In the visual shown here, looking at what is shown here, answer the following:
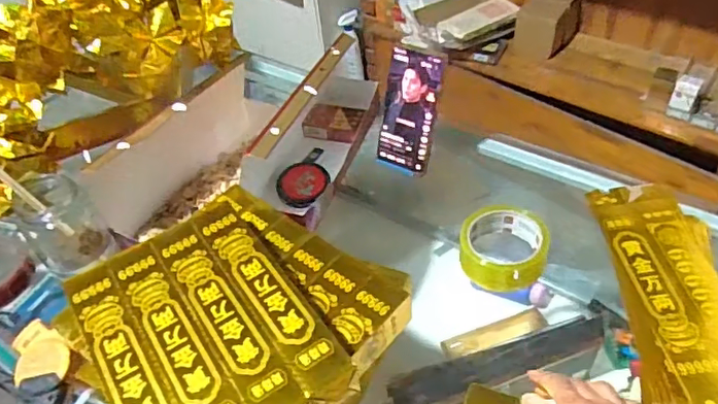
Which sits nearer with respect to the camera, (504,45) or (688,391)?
(688,391)

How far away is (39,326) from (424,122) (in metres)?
0.48

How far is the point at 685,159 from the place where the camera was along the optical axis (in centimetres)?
142.9

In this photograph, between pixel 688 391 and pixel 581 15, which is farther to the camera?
pixel 581 15

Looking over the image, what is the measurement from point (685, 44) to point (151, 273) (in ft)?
4.88

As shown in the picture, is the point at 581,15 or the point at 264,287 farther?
the point at 581,15

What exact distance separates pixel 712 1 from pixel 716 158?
0.36 m

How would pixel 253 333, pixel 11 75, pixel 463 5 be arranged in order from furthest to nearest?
pixel 463 5, pixel 11 75, pixel 253 333

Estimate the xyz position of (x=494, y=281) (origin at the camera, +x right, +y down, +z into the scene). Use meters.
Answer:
(0.145, 0.085, 0.625)

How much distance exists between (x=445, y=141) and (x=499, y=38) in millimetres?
354

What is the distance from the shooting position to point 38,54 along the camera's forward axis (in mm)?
664

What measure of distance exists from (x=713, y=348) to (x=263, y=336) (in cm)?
37.9

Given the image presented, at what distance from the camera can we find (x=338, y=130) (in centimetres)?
80.4

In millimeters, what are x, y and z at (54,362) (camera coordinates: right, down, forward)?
(-299, 157, 571)

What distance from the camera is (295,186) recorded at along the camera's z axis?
0.73 metres

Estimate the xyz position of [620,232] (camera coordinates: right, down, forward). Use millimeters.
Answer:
(269, 31, 605)

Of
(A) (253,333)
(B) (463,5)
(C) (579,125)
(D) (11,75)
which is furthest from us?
(B) (463,5)

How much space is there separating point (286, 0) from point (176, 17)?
107.3cm

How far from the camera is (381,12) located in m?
1.75

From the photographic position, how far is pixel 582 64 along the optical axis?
160.7 centimetres

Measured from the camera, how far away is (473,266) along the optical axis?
0.64 m

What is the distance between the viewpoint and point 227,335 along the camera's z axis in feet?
1.54

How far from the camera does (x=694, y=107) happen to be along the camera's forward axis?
135.6cm
